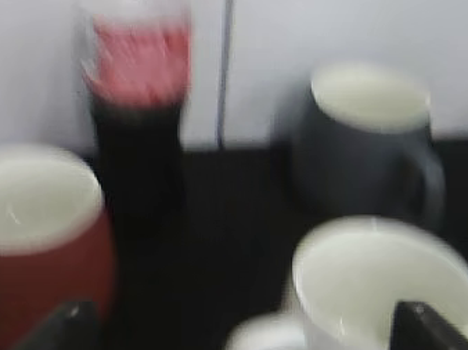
Scanning the photo from the right edge inward, does the bottle at <137, 17> show up later than the white loop handle?
yes
If you stuck a marker halfway between the white loop handle and the bottle at <137, 17>, which side of the marker would the bottle at <137, 17> be on, left or right?
left
